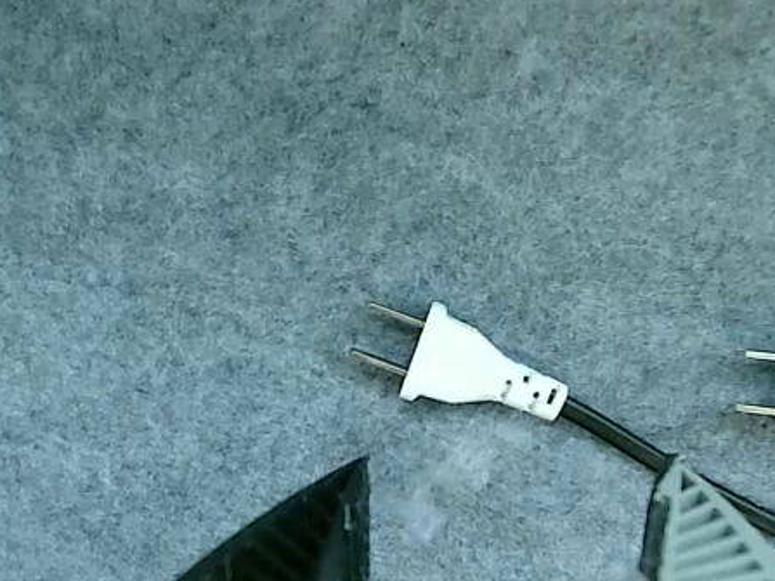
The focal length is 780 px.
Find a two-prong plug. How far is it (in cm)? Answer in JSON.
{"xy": [455, 368], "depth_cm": 18.5}
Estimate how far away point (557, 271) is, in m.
0.190
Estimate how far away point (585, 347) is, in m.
0.191
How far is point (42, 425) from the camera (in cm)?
21.2
